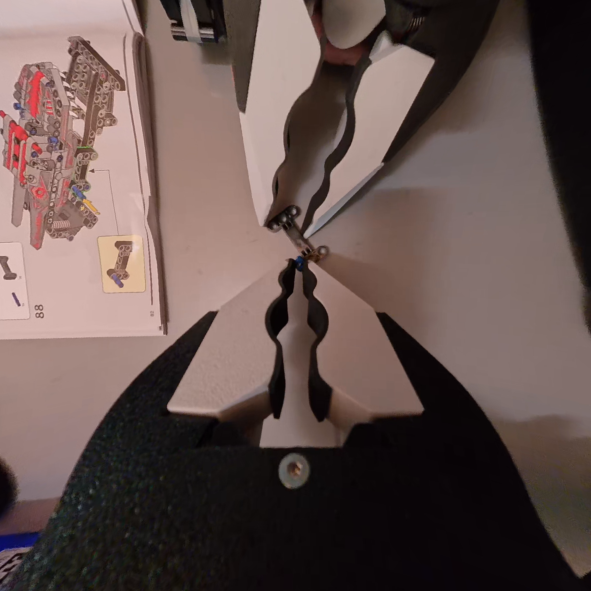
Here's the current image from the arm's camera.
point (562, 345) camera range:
0.175 m
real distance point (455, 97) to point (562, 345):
0.178 m
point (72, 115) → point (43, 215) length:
0.068 m
